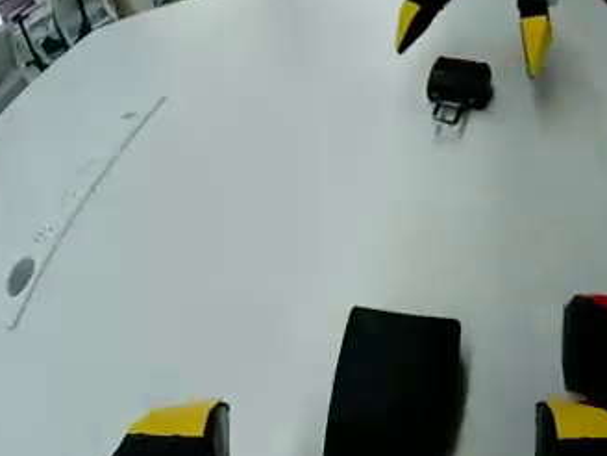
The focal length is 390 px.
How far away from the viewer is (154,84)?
45.6 cm

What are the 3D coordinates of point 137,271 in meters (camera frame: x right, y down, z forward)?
(-0.117, 0.030, 0.257)

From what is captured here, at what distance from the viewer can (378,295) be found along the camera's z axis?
0.203 meters

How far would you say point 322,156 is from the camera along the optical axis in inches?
11.15

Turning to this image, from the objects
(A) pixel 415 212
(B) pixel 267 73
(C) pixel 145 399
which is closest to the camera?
(C) pixel 145 399

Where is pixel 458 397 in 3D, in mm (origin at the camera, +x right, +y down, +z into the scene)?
(68, 79, 158)

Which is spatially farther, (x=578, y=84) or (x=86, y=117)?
(x=86, y=117)

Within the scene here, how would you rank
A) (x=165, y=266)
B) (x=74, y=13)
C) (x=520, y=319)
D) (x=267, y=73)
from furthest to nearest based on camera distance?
(x=74, y=13) → (x=267, y=73) → (x=165, y=266) → (x=520, y=319)

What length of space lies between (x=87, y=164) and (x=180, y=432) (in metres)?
0.370

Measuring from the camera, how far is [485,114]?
274 mm

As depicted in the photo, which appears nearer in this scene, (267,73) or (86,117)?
(267,73)

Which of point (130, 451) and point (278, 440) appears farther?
point (278, 440)

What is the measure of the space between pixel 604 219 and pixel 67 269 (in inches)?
15.37

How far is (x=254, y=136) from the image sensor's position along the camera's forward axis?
12.62 inches

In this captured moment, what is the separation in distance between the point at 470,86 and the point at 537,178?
9.3cm

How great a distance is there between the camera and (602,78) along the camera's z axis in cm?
27.6

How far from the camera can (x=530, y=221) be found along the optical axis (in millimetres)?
205

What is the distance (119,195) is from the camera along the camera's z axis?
320 millimetres

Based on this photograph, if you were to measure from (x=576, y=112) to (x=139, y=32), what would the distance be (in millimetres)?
755

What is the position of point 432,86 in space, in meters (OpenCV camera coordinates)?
(0.099, -0.112, 0.283)

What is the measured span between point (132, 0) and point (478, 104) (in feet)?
11.991

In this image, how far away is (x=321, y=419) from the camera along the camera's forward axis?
0.169m
